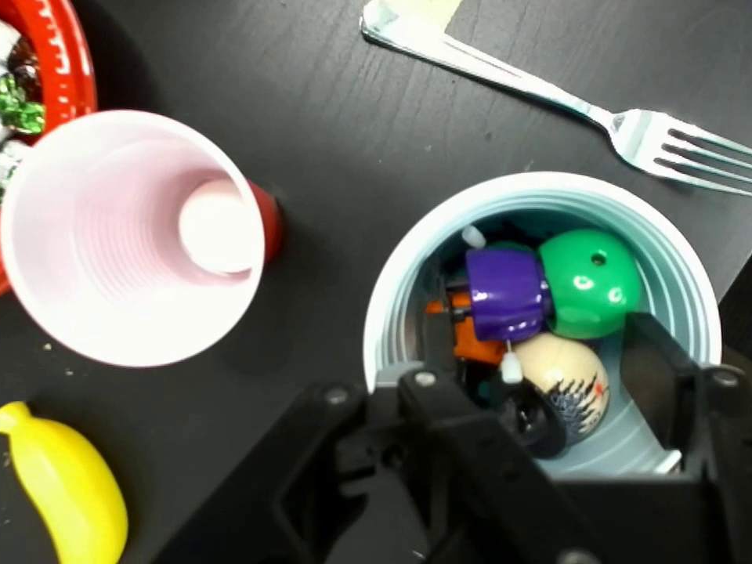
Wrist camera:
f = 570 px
the green ball at (591, 283) real width = 1.0 inches
closer to camera (the fork vs the cup) = the cup
the pale ball at (218, 227) z distance from camera = 10.0 inches
camera proximity the yellow banana vs the green ball at (591, 283) = the green ball
